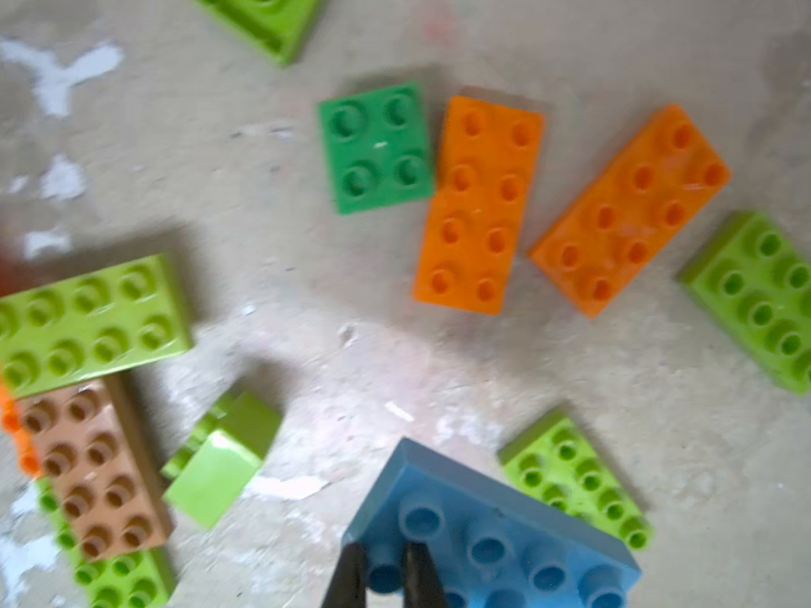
Which way is the blue brick seen at column 500, row 557 from the gripper, left or right? Answer: right
